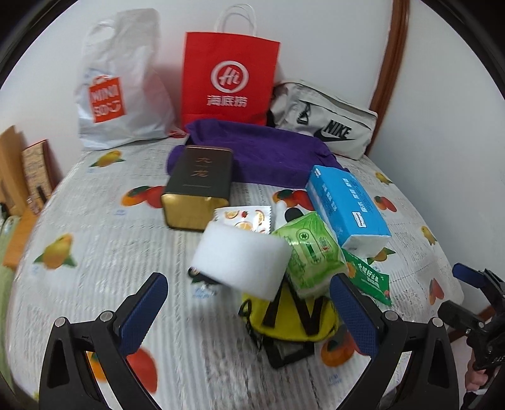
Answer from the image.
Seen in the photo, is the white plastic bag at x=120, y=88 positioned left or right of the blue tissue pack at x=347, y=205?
left
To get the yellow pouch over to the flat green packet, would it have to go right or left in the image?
right
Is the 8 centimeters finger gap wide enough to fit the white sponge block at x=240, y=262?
yep
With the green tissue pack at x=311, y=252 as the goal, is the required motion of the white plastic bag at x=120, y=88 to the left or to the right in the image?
right
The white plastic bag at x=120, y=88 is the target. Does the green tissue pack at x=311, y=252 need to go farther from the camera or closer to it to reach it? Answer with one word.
farther
